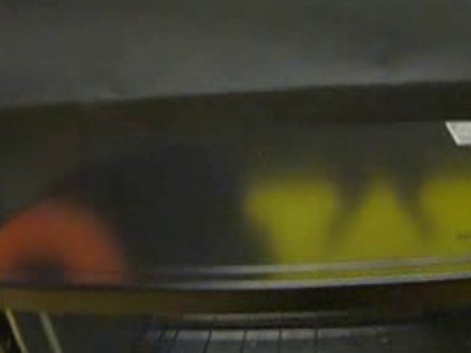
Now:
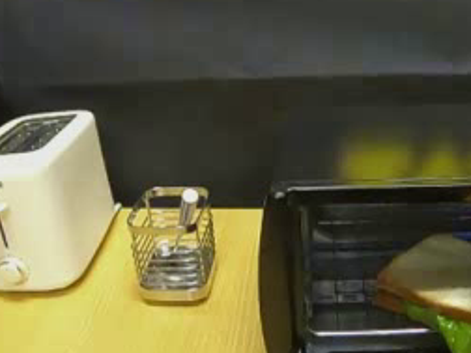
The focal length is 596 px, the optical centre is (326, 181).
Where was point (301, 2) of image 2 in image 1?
[187, 1]
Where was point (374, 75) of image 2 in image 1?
[278, 89]
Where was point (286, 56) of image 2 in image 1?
[165, 70]
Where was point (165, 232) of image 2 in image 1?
out of view
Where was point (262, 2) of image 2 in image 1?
[133, 3]
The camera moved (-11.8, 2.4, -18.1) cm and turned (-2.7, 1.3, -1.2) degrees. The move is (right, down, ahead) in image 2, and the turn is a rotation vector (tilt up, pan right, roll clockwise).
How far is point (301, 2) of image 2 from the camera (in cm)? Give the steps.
Match in image 1: (187, 1)
Lens distortion: too large to triangulate
Depth by eye: about 70.9 cm
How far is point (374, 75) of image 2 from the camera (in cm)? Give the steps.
Match in image 1: (278, 89)
Lens distortion: too large to triangulate
Depth by eye: about 74.1 cm
